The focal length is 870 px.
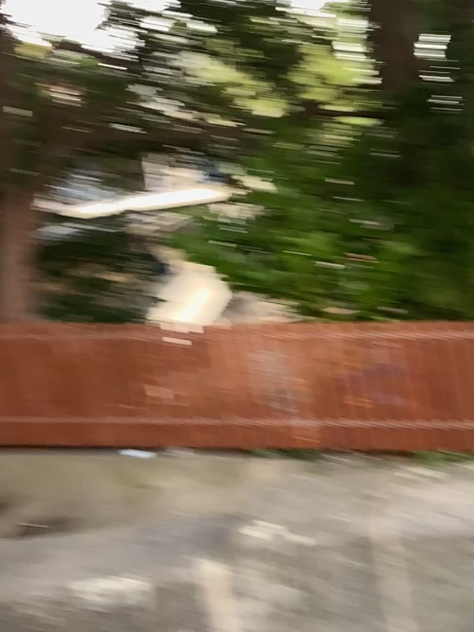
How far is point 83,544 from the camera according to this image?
2616mm

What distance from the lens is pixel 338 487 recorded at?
2.40m

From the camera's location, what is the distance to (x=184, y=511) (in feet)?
8.59

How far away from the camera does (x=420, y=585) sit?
7.06ft

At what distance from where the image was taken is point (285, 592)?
7.39 feet

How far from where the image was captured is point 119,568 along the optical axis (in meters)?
2.40

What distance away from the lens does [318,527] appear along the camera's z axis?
2253mm
